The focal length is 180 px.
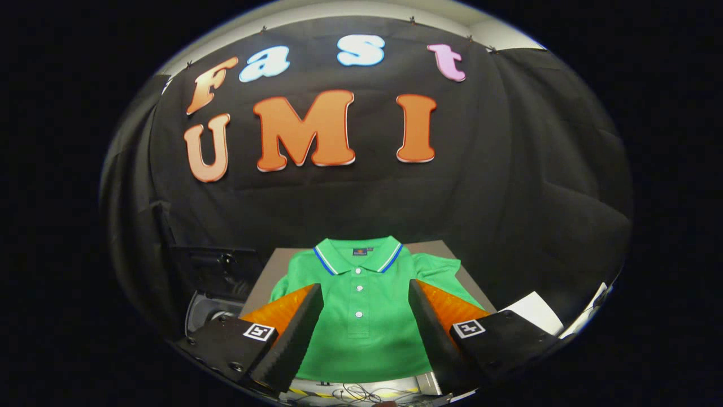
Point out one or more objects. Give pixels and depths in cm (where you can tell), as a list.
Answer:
- white sheet (534, 311)
- green polo shirt (361, 316): 19.7 cm
- dark washing machine (212, 282)
- worktop (435, 247): 38.0 cm

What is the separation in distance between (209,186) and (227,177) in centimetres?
12.9

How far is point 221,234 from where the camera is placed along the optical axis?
0.73 meters

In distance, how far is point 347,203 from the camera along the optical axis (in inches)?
29.19

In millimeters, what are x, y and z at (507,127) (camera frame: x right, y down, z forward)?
(722, -489, 640)

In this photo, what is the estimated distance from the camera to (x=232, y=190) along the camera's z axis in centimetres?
64.6

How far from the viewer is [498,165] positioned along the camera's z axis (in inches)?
28.93

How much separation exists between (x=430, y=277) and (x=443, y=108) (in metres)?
0.73

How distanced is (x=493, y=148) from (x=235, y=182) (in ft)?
3.90

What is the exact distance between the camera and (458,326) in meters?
0.07

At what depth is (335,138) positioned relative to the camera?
0.63 m

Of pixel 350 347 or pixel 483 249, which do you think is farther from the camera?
pixel 483 249

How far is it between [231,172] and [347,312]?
757 mm

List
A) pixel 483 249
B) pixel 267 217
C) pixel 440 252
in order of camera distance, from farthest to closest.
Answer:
pixel 483 249 > pixel 267 217 > pixel 440 252

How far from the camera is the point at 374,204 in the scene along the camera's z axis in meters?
0.76

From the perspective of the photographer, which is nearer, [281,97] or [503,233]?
[281,97]

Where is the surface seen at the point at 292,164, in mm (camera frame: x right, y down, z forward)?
(-281, -201, 645)

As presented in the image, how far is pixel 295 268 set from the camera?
28.4 cm
